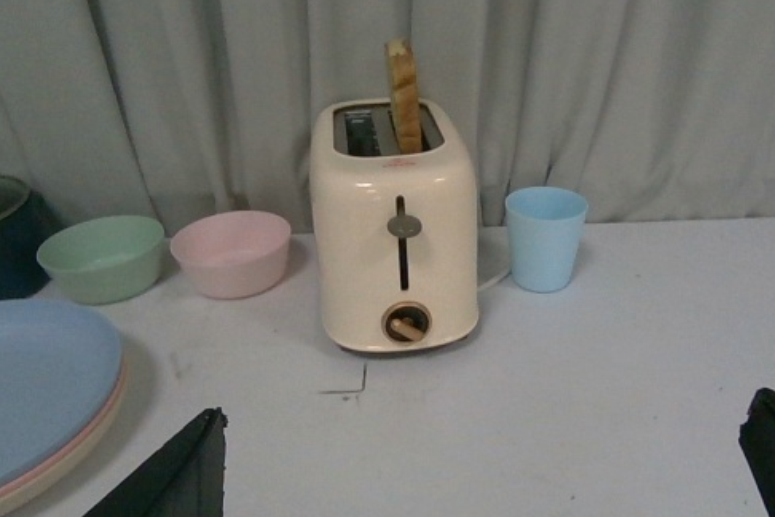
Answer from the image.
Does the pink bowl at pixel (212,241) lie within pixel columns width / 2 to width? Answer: no
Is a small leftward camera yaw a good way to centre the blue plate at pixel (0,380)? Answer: yes
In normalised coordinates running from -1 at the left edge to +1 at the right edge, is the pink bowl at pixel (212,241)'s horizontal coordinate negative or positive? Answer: negative
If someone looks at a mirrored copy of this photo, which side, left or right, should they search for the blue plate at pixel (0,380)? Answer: right
